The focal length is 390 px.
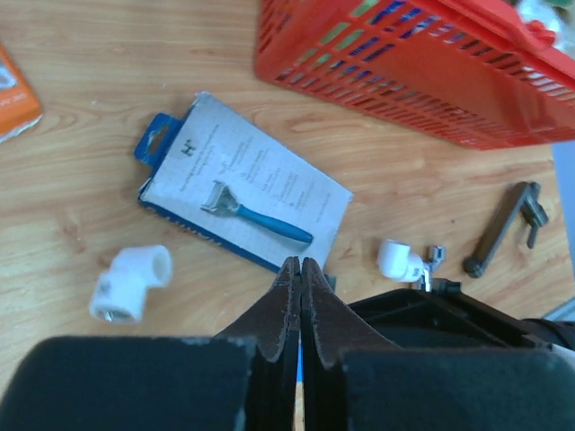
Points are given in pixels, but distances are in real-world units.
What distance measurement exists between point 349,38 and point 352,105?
0.499 ft

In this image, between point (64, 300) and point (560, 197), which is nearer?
point (64, 300)

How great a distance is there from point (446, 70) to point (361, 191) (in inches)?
7.12

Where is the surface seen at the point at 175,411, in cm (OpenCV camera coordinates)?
(-0.9, 1.5, 3.1)

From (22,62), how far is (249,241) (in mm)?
238

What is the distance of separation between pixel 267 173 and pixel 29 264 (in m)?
0.213

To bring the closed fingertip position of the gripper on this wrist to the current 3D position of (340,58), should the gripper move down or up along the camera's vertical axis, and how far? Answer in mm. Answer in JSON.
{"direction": "up", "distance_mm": 156}

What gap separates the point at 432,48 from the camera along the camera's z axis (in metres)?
0.300

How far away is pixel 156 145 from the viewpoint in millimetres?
351

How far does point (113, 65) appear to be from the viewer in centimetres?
35.6

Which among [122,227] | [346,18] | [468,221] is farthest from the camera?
[468,221]

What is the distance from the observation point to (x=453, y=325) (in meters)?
0.201

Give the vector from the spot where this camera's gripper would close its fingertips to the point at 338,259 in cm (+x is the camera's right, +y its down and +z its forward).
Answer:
(5.5, 3.3, 30.5)

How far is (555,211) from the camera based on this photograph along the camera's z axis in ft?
2.259

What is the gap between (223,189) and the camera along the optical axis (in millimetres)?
362

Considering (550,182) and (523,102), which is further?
(550,182)

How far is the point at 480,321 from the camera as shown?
0.662 feet

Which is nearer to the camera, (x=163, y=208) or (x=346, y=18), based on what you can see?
(x=346, y=18)

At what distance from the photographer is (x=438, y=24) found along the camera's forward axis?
26.4 centimetres

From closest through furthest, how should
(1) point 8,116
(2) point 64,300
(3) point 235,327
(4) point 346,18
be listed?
(3) point 235,327, (4) point 346,18, (1) point 8,116, (2) point 64,300

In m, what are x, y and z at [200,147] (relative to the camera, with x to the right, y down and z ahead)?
(-0.077, -0.061, 0.353)

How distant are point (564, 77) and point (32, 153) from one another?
1.422 feet

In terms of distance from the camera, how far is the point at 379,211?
489 millimetres

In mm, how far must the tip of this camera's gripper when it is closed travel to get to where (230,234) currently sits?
219

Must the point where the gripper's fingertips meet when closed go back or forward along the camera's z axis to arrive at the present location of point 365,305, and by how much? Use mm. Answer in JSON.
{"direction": "forward", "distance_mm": 96}

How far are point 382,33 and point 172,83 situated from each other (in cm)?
20.4

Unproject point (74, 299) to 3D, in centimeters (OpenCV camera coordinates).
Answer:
(-17.6, 7.0, 32.7)
